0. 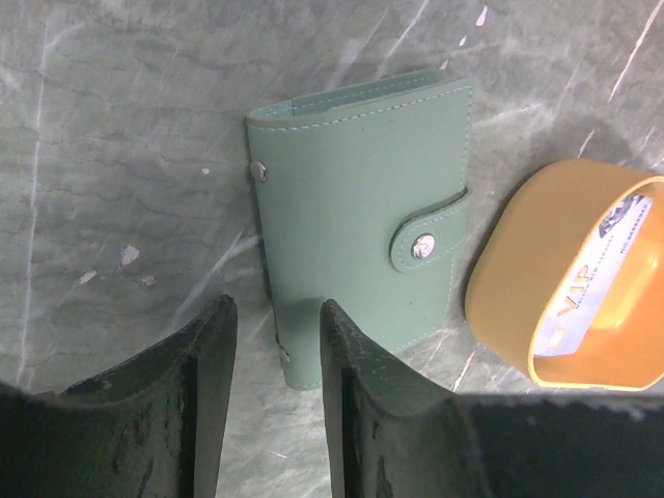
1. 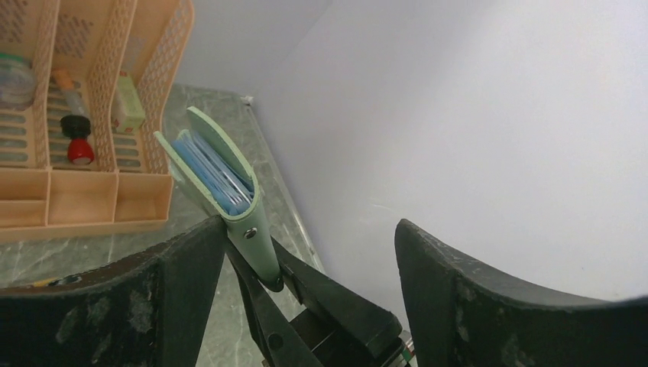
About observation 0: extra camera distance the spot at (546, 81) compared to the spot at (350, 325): 3.1 inches.
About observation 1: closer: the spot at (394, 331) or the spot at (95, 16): The spot at (394, 331).
